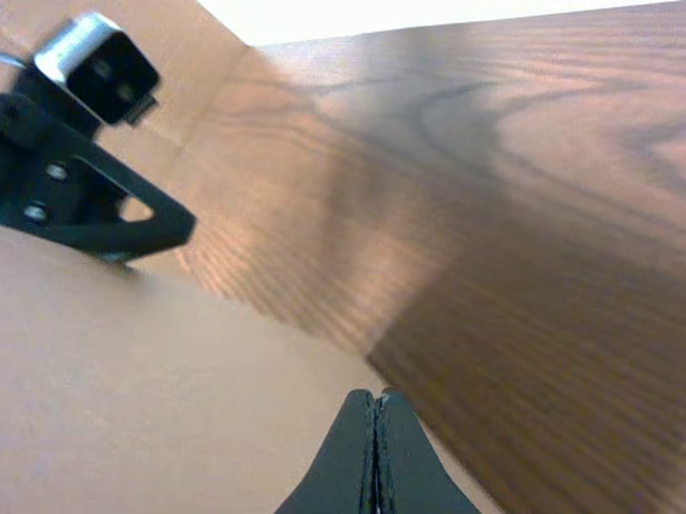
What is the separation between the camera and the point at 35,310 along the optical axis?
0.142 metres

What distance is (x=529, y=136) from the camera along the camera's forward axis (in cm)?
30.2

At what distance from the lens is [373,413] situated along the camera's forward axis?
8.0cm

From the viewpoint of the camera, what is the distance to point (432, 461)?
0.063 meters

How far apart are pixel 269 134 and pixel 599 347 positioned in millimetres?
472

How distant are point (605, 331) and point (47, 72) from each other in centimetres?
30.5

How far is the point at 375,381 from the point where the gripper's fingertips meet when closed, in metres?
0.205

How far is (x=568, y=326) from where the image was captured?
234 mm

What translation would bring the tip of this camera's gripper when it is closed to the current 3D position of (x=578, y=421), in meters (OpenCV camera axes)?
(0.106, 0.044, 0.118)

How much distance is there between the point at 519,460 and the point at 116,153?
0.767 meters

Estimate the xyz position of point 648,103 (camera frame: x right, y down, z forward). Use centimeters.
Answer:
(17.5, -8.8, 25.2)

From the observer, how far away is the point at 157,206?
21.3 cm

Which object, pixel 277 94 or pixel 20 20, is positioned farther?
pixel 20 20

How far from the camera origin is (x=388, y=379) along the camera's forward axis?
11.91 inches

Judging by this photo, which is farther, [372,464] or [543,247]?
[543,247]

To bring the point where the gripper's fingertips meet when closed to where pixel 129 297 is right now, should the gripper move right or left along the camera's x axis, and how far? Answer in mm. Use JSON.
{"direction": "left", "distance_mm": 91}

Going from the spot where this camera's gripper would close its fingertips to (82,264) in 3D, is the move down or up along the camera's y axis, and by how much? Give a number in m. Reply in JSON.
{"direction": "up", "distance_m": 0.031}

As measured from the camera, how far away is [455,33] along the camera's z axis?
0.407 m

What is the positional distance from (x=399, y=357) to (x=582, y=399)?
117 mm

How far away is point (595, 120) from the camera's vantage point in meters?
0.272

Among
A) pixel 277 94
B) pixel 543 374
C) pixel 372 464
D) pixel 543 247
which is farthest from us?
pixel 277 94

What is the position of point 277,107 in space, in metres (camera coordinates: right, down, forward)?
(-0.083, -0.193, 0.605)

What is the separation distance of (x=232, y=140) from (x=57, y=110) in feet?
1.425

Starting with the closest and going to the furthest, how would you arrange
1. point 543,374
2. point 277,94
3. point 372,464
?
point 372,464 → point 543,374 → point 277,94

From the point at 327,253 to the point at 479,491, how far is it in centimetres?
22.6

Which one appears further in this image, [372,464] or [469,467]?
[469,467]

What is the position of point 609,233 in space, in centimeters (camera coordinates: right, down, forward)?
(14.3, -1.3, 23.8)
